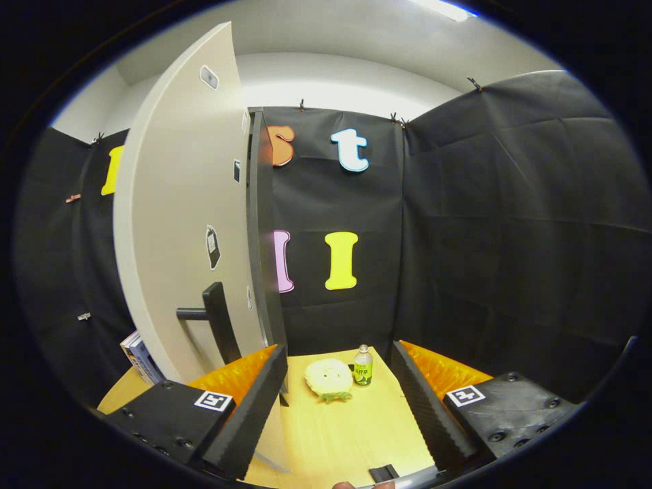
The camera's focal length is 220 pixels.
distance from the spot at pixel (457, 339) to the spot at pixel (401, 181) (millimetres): 948
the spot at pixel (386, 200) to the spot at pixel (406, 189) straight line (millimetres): 153
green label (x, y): (363, 371)
